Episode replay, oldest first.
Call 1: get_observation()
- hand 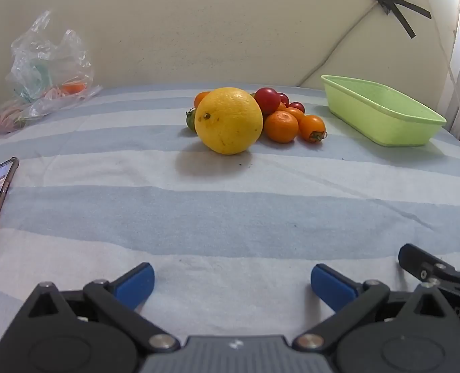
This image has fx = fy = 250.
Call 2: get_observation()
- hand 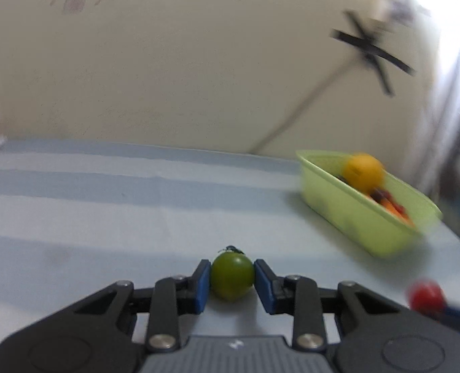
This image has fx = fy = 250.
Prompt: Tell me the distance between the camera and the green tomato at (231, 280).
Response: 13.3 cm

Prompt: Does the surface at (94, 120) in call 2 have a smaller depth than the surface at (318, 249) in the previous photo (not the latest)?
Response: no

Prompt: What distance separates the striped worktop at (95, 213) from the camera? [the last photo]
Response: 20.3 cm

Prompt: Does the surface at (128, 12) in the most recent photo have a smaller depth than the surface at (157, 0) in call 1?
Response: yes

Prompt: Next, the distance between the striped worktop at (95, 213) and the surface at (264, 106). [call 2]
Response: 31.4 cm

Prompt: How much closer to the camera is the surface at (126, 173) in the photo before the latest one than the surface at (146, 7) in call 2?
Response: 5.2 cm

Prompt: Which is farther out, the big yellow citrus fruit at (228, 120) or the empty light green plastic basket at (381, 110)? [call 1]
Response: the empty light green plastic basket

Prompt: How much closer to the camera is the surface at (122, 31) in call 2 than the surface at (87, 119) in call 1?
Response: 5.2 cm

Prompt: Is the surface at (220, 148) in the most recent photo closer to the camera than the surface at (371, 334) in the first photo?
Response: no

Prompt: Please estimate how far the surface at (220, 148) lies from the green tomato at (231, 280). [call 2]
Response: 32.0 cm

